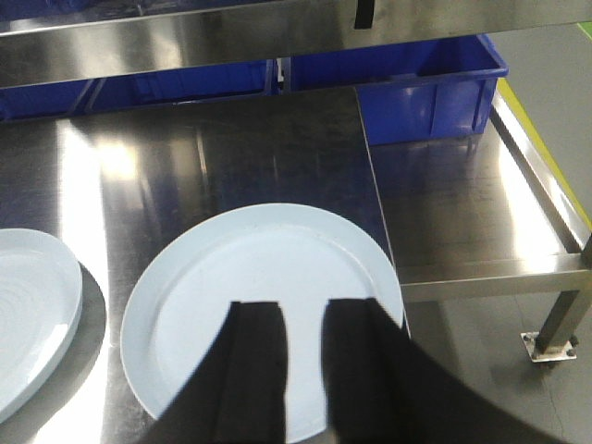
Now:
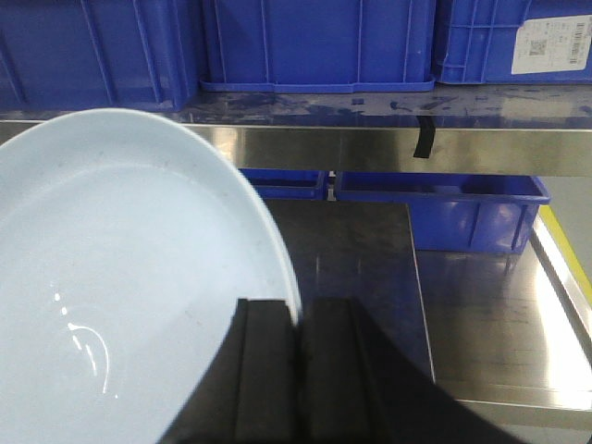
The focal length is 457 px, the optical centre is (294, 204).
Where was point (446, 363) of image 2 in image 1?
[415, 251]
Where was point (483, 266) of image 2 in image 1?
[445, 151]
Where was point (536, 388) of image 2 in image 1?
[504, 259]
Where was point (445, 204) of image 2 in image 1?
[401, 92]
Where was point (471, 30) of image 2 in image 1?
out of view
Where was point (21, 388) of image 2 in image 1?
out of view
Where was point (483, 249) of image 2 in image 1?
[444, 134]
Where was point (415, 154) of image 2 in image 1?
[356, 25]
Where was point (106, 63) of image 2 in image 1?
out of view
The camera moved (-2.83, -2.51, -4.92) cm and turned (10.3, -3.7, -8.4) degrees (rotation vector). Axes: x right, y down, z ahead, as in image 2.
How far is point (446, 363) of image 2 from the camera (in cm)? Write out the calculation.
Same point in image 1: (415, 251)
Lens distortion: small
Without the rotation = (415, 251) rotated by (-10.3, 3.7, 8.4) degrees = (438, 359)
Disparity in x = 438 - 446 = -8 px, too small to triangulate
Depth ~ 87.0 cm
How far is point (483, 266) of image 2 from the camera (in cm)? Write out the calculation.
Same point in image 1: (445, 151)
Lens distortion: small
Without the rotation = (445, 151) rotated by (-10.3, 3.7, 8.4) degrees = (479, 258)
Disparity in y = 258 - 266 = -8 px, too small to triangulate
Depth ~ 109.7 cm
